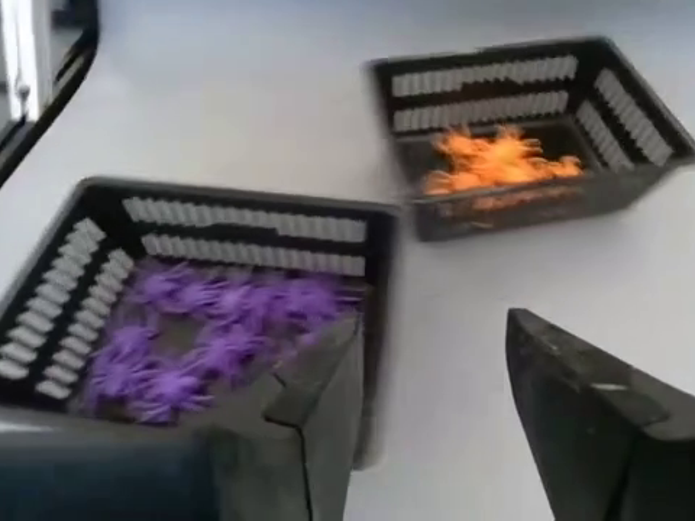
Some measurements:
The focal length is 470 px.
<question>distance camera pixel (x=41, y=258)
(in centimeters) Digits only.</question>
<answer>20.3</answer>
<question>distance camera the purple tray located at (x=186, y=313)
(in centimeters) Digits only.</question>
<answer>23.8</answer>
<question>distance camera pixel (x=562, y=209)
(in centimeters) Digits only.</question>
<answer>24.3</answer>
